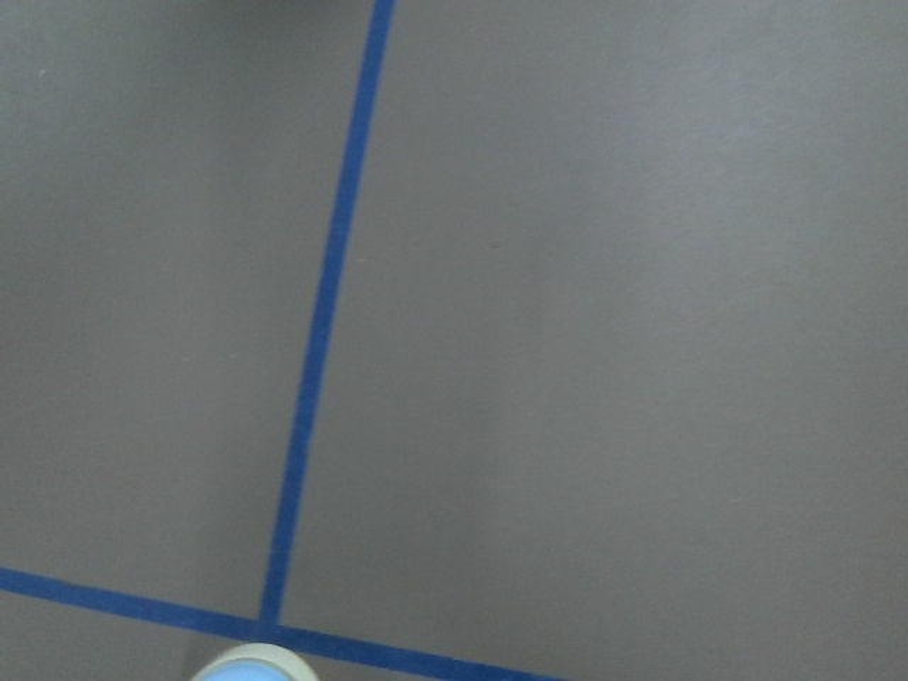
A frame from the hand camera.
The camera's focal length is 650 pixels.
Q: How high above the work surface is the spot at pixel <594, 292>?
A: 0.0 centimetres
